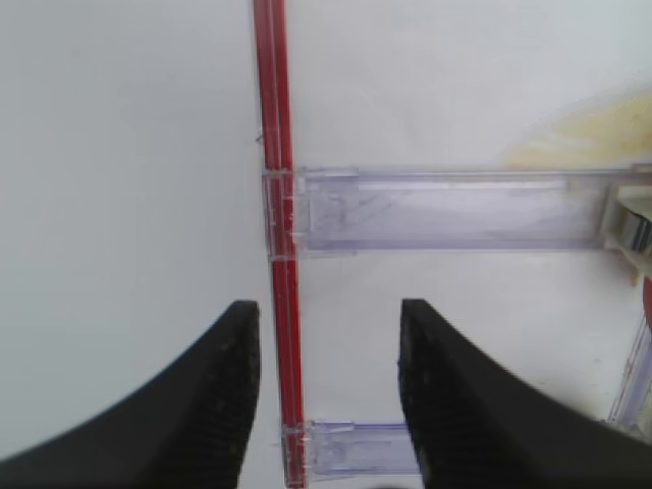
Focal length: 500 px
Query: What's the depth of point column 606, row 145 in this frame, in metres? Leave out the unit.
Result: 0.189
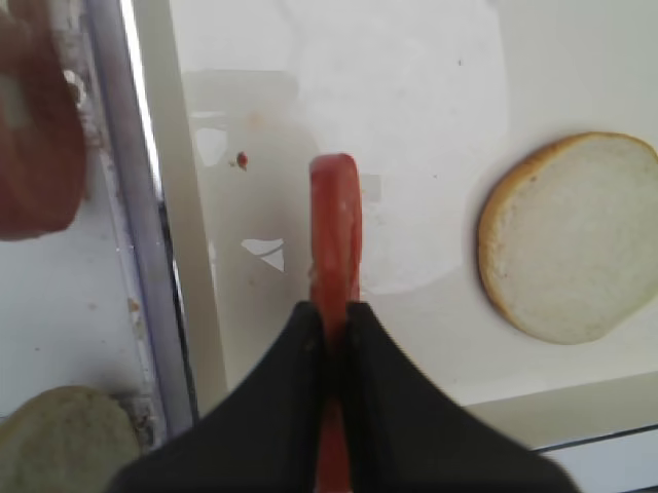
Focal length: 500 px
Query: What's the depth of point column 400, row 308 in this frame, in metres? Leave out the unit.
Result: 0.212
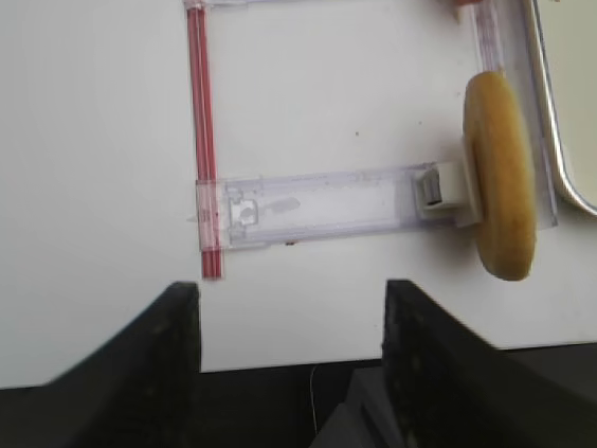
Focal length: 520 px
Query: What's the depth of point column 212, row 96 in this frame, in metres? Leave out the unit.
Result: 0.293
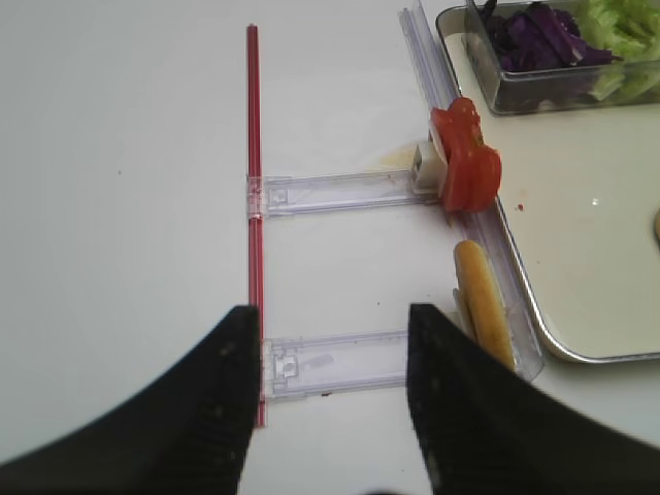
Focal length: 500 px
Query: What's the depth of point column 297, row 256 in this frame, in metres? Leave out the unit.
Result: 0.379
